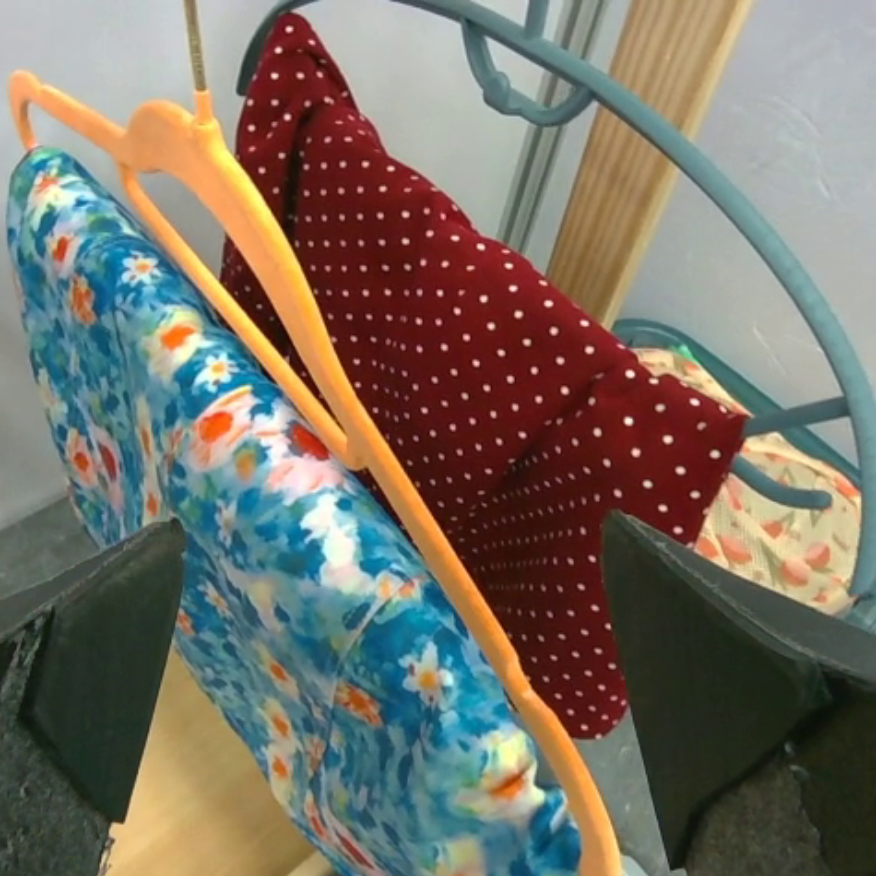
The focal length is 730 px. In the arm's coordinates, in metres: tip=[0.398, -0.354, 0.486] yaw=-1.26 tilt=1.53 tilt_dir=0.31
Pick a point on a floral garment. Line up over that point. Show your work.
Floral garment: pixel (321, 635)
Going straight down, the gripper lands at: (348, 744)
Gap right in the picture ≈ -0.014 m
Gap up in the picture ≈ 0.026 m
Picture right, in the arm's axes = (cos(yaw), sin(yaw)) = (cos(-1.26), sin(-1.26)) = (0.306, -0.952)
Picture up, in the arm's axes = (-sin(yaw), cos(yaw)) = (0.952, 0.306)
Move = gap right · picture right + gap up · picture up = -0.014 · (0.306, -0.952) + 0.026 · (0.952, 0.306) = (0.020, 0.021) m
Target = tip + move = (0.398, -0.354) + (0.020, 0.021) = (0.418, -0.333) m
Distance to move = √(0.020² + 0.021²) = 0.029 m
Lined up before moving (within 0.02 m)? 0.029 ≥ 0.02, so no
